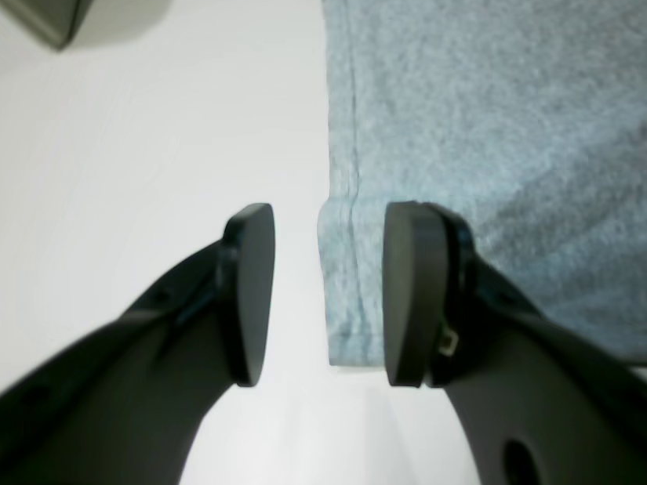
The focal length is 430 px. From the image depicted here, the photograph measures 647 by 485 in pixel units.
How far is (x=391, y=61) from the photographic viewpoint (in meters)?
0.27

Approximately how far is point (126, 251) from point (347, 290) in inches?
6.42

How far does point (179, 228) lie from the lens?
28.2cm

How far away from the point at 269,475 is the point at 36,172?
1.060 feet

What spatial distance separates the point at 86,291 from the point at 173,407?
9.88 inches

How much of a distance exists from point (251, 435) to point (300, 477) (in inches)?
1.28

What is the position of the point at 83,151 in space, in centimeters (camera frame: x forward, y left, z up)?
(35.5, 19.3, 7.3)

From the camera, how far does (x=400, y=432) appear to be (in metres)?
0.18

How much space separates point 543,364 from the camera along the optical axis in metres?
0.07

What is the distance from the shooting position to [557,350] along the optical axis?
0.209 feet

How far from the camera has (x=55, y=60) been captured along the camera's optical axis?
1.425ft

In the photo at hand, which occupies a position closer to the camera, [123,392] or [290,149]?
[123,392]

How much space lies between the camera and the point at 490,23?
0.812ft

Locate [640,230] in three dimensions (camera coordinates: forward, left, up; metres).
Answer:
(0.173, -0.134, 0.005)

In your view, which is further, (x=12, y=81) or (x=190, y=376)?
(x=12, y=81)

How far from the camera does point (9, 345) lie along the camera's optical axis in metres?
0.30

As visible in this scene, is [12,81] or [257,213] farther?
[12,81]

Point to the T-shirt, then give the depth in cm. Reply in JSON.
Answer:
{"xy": [580, 126], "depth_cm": 20.2}
